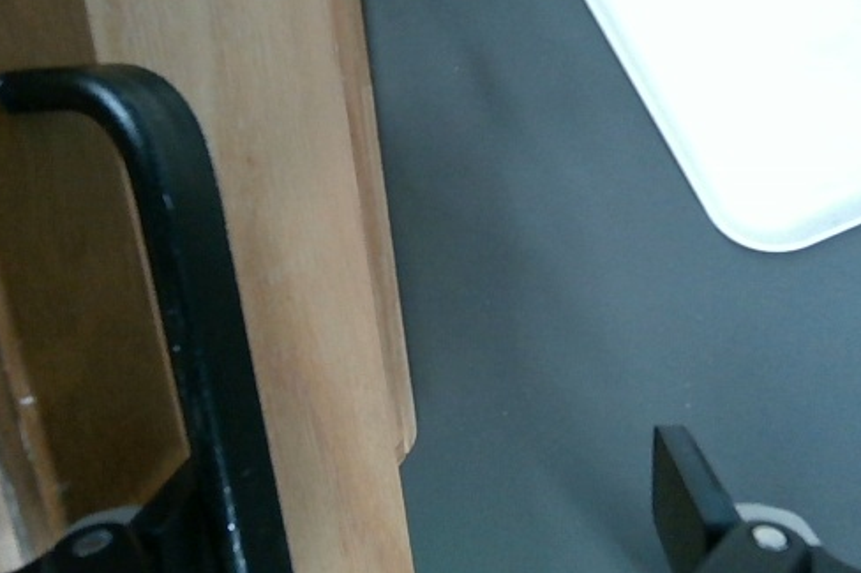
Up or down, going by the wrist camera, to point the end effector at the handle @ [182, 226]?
up
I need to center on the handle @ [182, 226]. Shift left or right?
left
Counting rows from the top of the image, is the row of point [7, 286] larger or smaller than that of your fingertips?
smaller
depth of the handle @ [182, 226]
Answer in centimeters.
10.8 centimetres
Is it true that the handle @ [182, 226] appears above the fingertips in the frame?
yes
